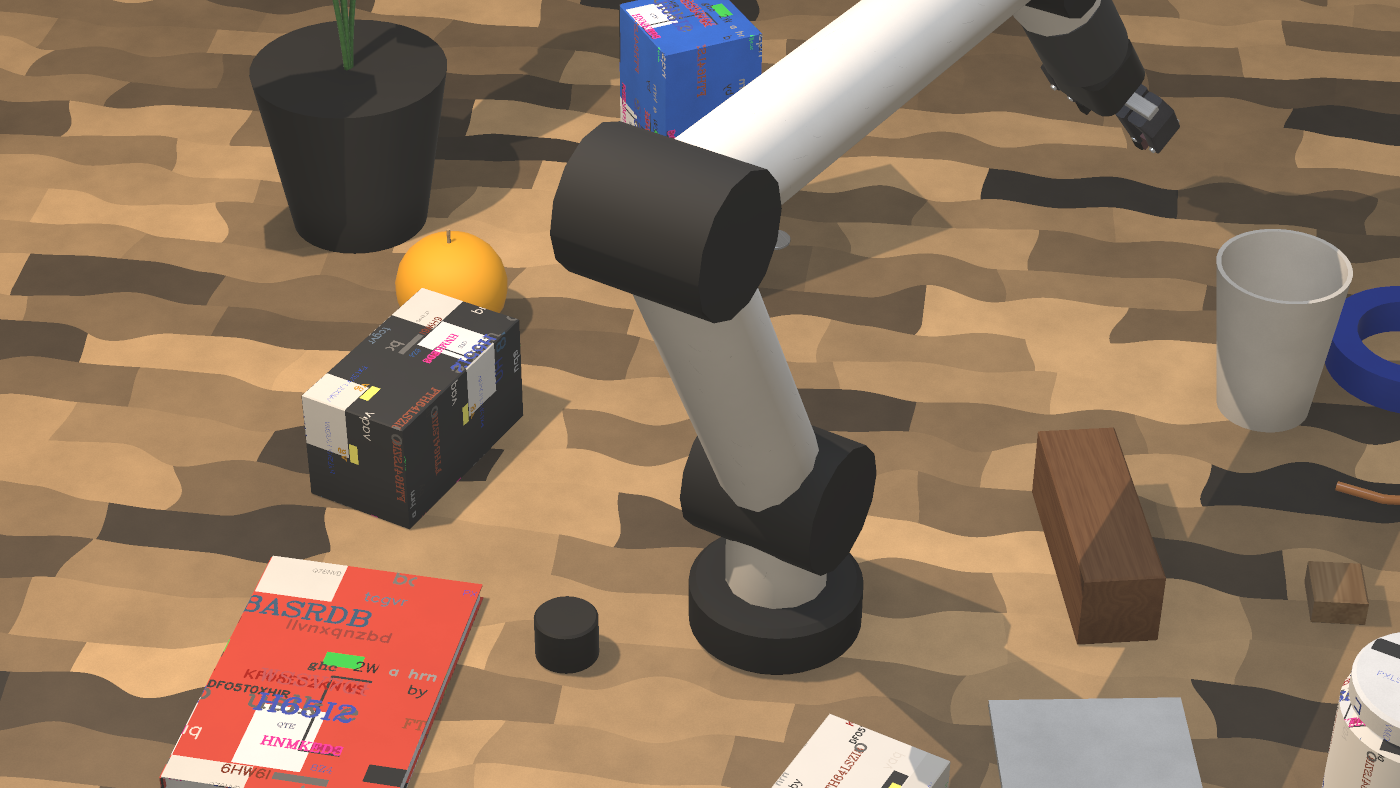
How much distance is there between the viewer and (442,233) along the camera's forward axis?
1.811m

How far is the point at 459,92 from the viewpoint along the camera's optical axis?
6.846ft

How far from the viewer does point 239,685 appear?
154.1cm

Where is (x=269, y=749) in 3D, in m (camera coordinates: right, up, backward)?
(-0.234, -0.194, -1.500)

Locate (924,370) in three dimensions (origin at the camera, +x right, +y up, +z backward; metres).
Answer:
(0.147, 0.015, -1.803)

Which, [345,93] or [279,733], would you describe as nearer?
[279,733]

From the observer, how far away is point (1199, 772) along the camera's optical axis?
150.5cm

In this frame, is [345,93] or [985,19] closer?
[985,19]

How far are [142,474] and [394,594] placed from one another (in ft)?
0.690

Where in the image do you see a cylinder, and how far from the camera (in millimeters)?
(566,634), 1550 millimeters

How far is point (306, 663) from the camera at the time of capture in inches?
61.26

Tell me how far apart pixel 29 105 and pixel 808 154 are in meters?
0.897

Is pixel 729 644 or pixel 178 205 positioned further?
pixel 178 205

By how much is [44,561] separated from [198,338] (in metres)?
0.237

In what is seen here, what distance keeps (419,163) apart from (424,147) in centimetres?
1.2

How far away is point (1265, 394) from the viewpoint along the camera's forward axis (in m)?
1.729

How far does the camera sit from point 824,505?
1.499m

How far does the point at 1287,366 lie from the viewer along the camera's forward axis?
171.2cm

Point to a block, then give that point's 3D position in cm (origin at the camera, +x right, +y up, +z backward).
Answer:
(1336, 593), at (36.9, -11.6, -159.7)
